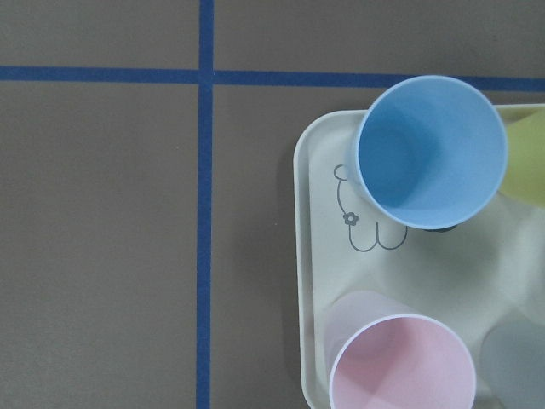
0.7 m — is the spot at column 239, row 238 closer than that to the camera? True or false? True
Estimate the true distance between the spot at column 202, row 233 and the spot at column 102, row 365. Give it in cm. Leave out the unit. 11.7
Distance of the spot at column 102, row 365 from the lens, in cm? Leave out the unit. 28.1
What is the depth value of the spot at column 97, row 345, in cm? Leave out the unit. 28.0
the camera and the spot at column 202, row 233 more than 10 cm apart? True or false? True
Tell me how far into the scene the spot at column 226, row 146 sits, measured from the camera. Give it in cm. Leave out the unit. 27.6
